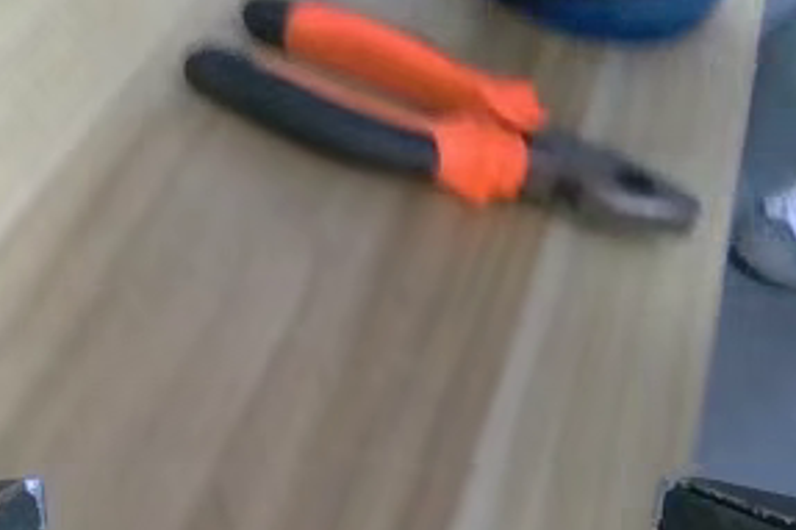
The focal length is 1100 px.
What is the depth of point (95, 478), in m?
0.252
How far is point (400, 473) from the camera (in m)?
0.268
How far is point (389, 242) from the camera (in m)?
0.315
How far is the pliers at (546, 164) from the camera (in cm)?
34.7
